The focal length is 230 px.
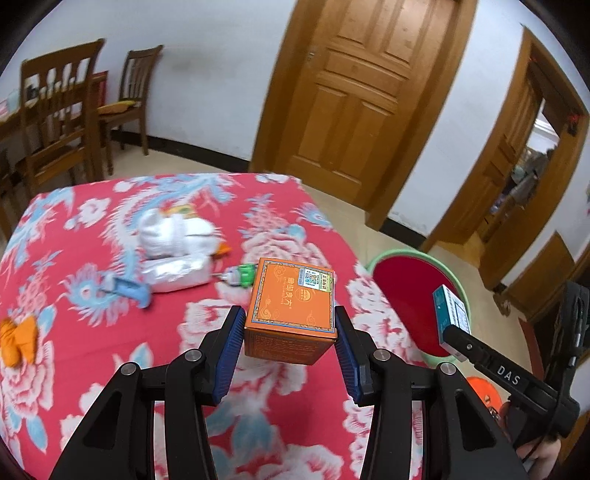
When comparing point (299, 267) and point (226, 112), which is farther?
point (226, 112)

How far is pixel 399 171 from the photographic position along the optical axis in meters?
1.20

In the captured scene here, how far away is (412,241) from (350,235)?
513 mm

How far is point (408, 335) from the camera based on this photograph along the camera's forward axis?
25.1cm

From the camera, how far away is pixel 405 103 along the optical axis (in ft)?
3.55

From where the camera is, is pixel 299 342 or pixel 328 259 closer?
pixel 299 342

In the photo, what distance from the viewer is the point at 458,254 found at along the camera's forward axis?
1.66m

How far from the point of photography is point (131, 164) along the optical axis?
132.3cm

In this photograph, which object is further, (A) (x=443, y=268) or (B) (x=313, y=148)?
(B) (x=313, y=148)

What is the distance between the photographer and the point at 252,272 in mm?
237

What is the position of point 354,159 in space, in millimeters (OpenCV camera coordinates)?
(449, -643, 1441)

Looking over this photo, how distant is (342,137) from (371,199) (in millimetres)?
498

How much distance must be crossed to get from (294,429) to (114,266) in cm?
25.0

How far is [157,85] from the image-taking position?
1.15m

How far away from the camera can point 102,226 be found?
234 millimetres

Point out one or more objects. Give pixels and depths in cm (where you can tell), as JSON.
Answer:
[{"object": "desk", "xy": [92, 369]}, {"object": "panelled wooden door", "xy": [354, 92], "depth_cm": 115.0}]

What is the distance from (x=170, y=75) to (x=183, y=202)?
5.225ft

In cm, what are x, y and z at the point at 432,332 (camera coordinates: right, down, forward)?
(32.1, 18.0, 41.8)
